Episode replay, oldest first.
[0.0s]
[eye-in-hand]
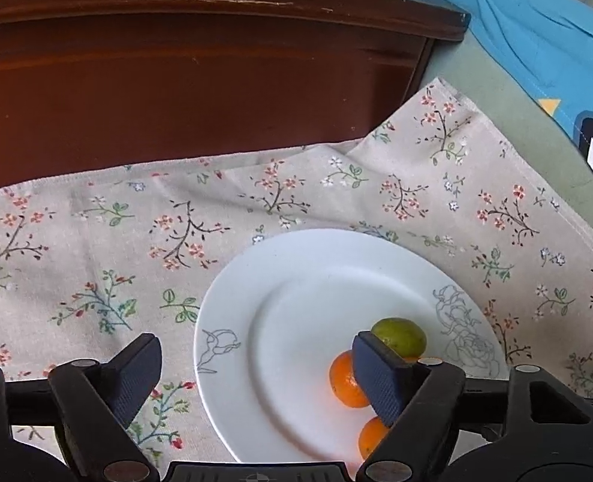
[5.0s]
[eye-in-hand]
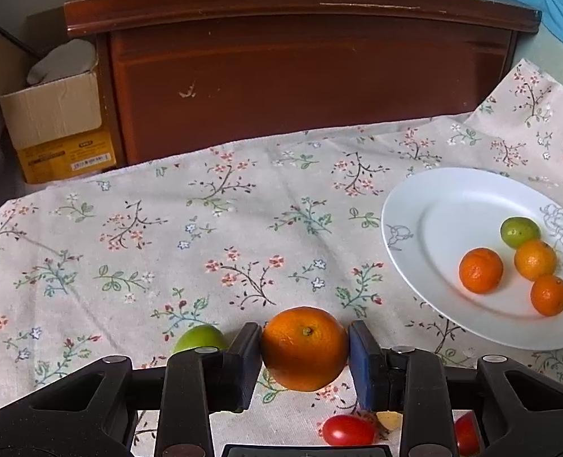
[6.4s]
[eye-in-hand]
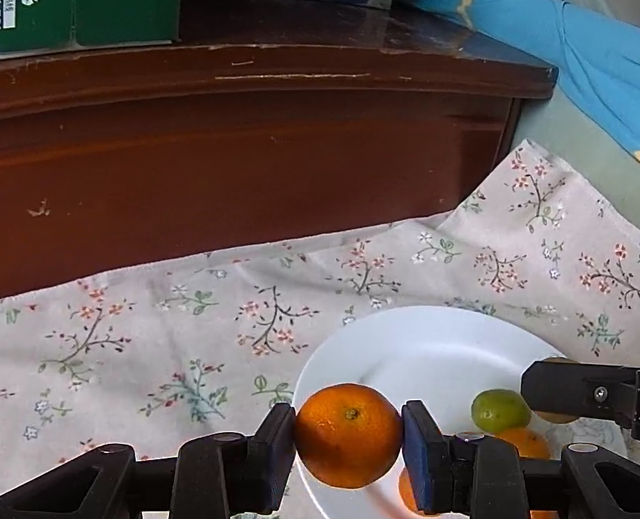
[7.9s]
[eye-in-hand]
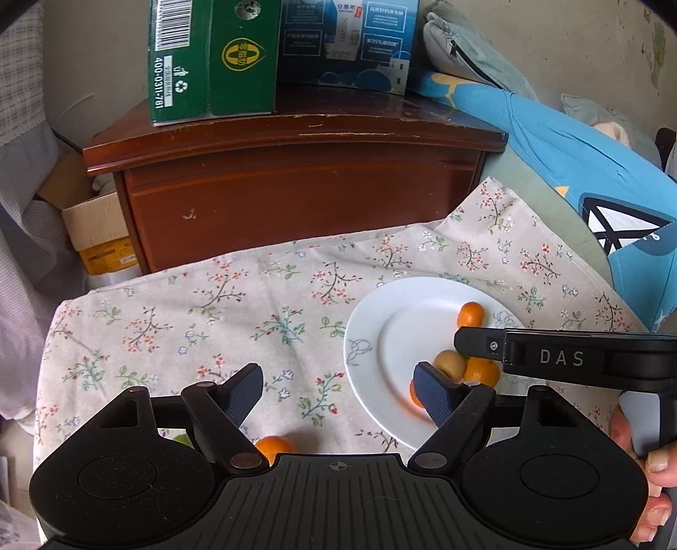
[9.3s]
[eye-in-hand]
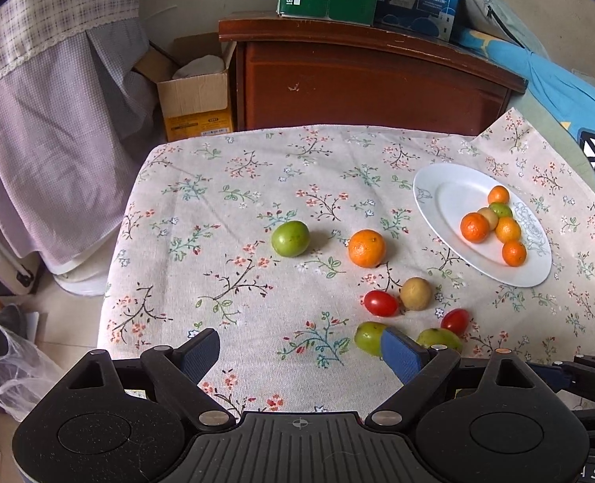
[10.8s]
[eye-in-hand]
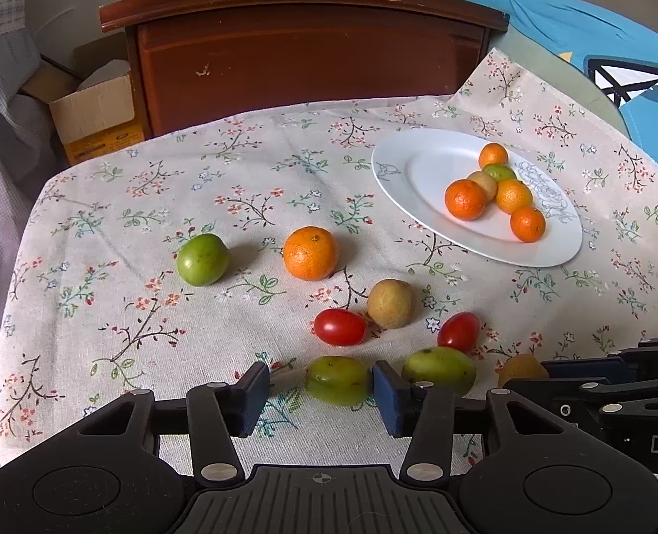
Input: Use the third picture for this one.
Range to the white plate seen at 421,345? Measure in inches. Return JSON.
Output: {"estimate_in": 13.0}
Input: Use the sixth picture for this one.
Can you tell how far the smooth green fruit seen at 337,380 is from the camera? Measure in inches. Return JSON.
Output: {"estimate_in": 5.8}
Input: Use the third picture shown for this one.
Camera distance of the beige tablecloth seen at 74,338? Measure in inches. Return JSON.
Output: {"estimate_in": 11.9}
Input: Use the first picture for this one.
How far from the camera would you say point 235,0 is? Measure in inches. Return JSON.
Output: {"estimate_in": 9.7}
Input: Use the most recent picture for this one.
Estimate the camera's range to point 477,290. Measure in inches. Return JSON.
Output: {"estimate_in": 8.4}
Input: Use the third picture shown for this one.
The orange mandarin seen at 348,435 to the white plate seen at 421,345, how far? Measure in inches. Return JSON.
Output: {"estimate_in": 8.1}
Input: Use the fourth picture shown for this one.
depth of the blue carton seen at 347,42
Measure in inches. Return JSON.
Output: {"estimate_in": 15.7}
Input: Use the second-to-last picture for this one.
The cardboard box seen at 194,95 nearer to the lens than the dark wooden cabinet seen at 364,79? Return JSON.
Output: {"estimate": false}
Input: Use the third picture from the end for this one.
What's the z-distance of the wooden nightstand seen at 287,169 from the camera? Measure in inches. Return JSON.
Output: {"estimate_in": 11.8}
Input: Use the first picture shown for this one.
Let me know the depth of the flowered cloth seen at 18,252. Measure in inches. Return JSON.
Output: {"estimate_in": 9.9}
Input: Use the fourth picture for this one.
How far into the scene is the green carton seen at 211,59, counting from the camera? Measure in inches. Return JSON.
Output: {"estimate_in": 7.5}
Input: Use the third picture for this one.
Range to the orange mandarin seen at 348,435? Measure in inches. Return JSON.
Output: {"estimate_in": 5.3}
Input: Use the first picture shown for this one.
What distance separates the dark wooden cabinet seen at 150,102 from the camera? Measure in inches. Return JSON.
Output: {"estimate_in": 11.4}
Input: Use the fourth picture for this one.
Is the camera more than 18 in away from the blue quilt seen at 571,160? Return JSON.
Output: {"estimate": false}
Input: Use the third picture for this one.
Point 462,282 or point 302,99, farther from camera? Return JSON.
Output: {"estimate": "point 462,282"}
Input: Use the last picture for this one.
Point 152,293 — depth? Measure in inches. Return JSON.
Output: {"estimate_in": 7.8}
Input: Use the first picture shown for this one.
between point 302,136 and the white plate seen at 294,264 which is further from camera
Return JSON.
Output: {"estimate": "point 302,136"}
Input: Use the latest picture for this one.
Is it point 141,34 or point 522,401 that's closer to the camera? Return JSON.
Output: {"estimate": "point 522,401"}
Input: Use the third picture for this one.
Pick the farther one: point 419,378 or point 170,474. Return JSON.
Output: {"estimate": "point 419,378"}
